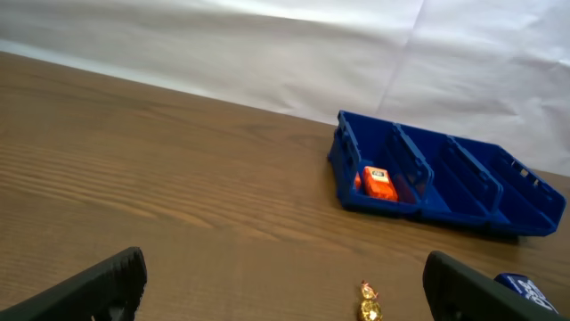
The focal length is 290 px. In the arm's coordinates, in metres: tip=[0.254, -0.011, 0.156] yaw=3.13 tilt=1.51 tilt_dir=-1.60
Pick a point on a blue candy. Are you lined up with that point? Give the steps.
Blue candy: pixel (525, 287)
Going straight down, the gripper lands: below the picture
Gap right in the picture: about 0.294 m
Gap up in the picture: about 0.148 m
Picture right, in the arm's axes = (cos(yaw), sin(yaw)) = (cos(3.13), sin(3.13)) = (-1.000, 0.012)
Picture up, in the arm's axes = (-sin(yaw), cos(yaw)) = (-0.012, -1.000)
Move = gap right * picture right + gap up * picture up = 0.294 * (-1.000, 0.012) + 0.148 * (-0.012, -1.000) = (-0.296, -0.144) m
Goal = tip + move = (0.254, -0.011) + (-0.296, -0.144) = (-0.042, -0.155) m
Distance to move = sqrt((-0.296)^2 + (-0.144)^2) = 0.329 m
Lined up (within 0.02 m)? 0.329 >= 0.02, so no
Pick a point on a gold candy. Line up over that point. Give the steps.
Gold candy: pixel (369, 302)
Going straight down, the gripper lands: below the picture
Gap right in the picture: about 0.116 m
Gap up in the picture: about 0.104 m
Picture right, in the arm's axes = (cos(yaw), sin(yaw)) = (cos(3.13), sin(3.13)) = (-1.000, 0.012)
Picture up, in the arm's axes = (-sin(yaw), cos(yaw)) = (-0.012, -1.000)
Move = gap right * picture right + gap up * picture up = 0.116 * (-1.000, 0.012) + 0.104 * (-0.012, -1.000) = (-0.117, -0.103) m
Goal = tip + move = (0.254, -0.011) + (-0.117, -0.103) = (0.137, -0.114) m
Distance to move = sqrt((-0.117)^2 + (-0.103)^2) = 0.156 m
Lined up already (within 0.02 m)? 0.156 >= 0.02, so no
